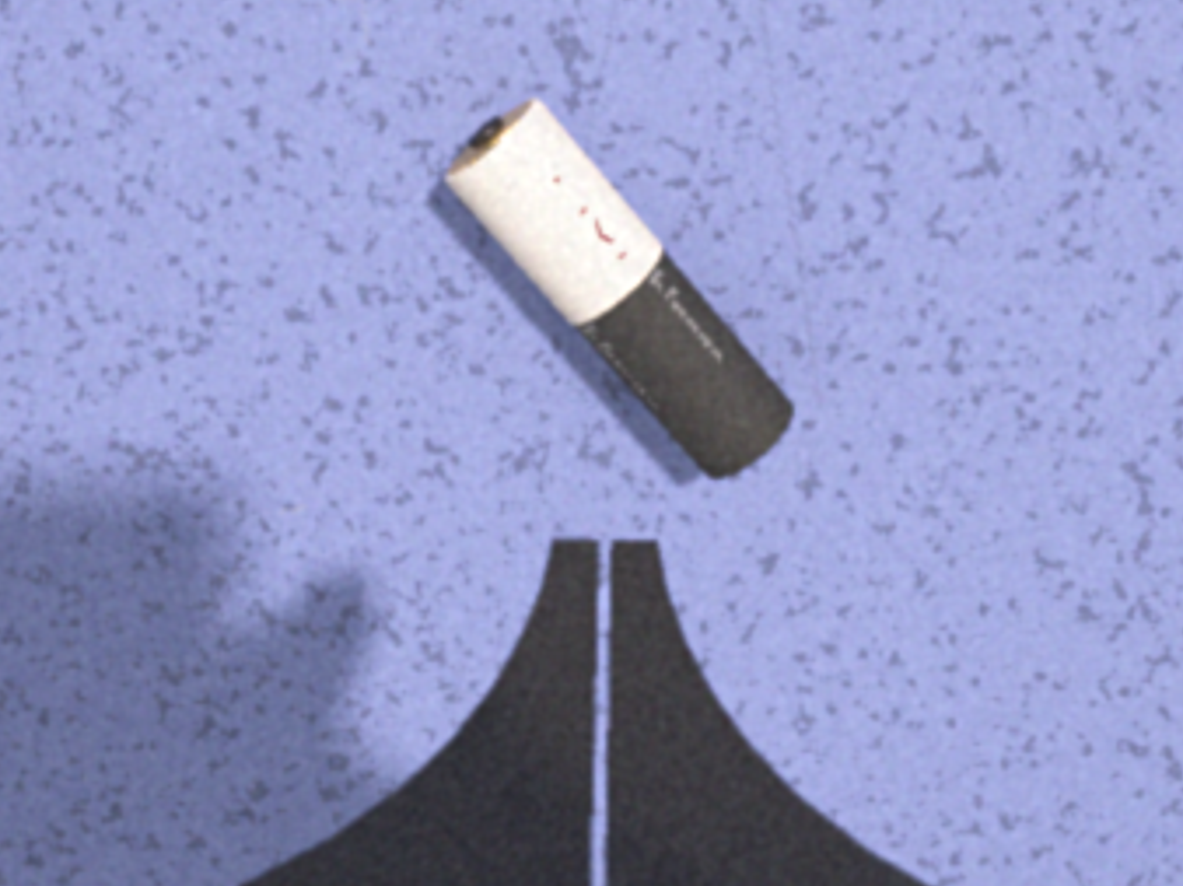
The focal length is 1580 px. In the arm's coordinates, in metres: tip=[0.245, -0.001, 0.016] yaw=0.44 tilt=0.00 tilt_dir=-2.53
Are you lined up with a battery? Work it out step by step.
Battery: pixel (621, 288)
Where the gripper would land: (613, 247)
Error right in the picture ≈ 0.001 m
Error up in the picture ≈ -0.004 m
Picture right, in the arm's axes = (cos(yaw), sin(yaw)) = (cos(0.44), sin(0.44)) = (0.905, 0.426)
Picture up, in the arm's axes = (-sin(yaw), cos(yaw)) = (-0.426, 0.905)
Move = error right × picture right + error up × picture up = 0.001 × (0.905, 0.426) + (-0.004) × (-0.426, 0.905) = (0.003, -0.003) m
Goal = tip + move = (0.245, -0.001) + (0.003, -0.003) = (0.248, -0.004) m
Distance to move = √(0.003² + (-0.003)²) = 0.004 m
Lined up (within 0.02 m)? 0.004 < 0.02, so yes
